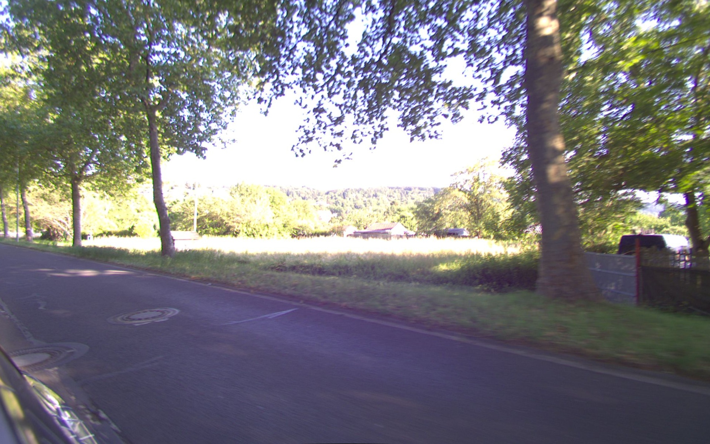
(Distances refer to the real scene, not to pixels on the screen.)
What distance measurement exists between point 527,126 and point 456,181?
1688 inches

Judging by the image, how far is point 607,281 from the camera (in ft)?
42.0

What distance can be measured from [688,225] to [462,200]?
39.8m

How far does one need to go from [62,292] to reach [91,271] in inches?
171

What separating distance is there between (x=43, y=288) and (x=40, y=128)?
763 inches

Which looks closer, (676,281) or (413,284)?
(676,281)

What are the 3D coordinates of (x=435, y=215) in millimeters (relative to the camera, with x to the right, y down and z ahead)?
(12348, -769, 52843)

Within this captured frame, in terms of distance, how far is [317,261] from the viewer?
19.8 meters

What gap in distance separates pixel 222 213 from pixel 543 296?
56.3m

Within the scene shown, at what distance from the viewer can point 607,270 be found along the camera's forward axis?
1282cm

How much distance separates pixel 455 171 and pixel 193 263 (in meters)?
39.6

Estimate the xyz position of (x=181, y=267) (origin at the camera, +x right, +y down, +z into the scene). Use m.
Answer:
(-5.33, 1.43, 11.67)

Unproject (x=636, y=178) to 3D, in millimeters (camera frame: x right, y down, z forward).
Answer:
(7736, -1116, 9955)

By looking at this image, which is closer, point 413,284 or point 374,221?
point 413,284

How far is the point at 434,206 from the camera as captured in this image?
157 feet

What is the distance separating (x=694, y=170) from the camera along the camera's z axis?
8537 mm

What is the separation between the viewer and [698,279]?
10.1m

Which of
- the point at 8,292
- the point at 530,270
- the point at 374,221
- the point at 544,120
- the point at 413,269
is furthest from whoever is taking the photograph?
the point at 374,221

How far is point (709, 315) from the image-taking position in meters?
9.61

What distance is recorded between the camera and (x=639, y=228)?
862cm

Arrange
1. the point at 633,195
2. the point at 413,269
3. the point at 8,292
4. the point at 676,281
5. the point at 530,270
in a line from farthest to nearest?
1. the point at 413,269
2. the point at 530,270
3. the point at 676,281
4. the point at 633,195
5. the point at 8,292

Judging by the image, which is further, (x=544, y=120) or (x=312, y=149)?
(x=312, y=149)

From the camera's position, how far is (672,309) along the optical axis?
992cm
